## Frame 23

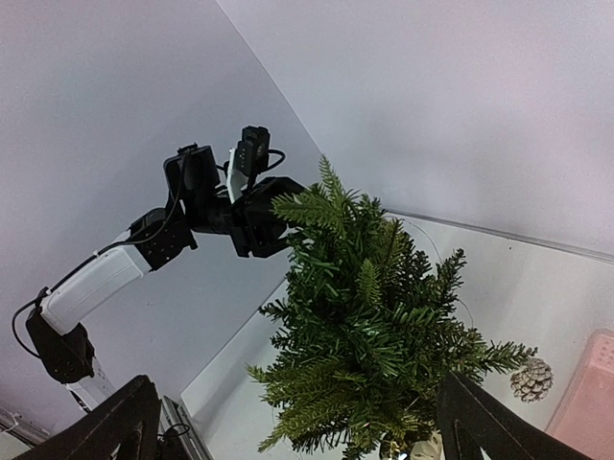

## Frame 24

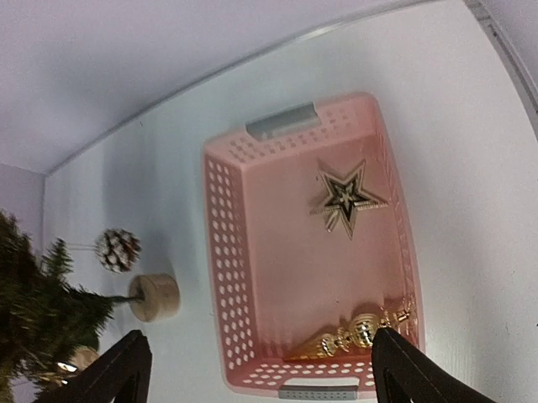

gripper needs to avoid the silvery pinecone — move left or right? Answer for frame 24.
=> right
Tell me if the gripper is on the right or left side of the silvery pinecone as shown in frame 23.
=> left
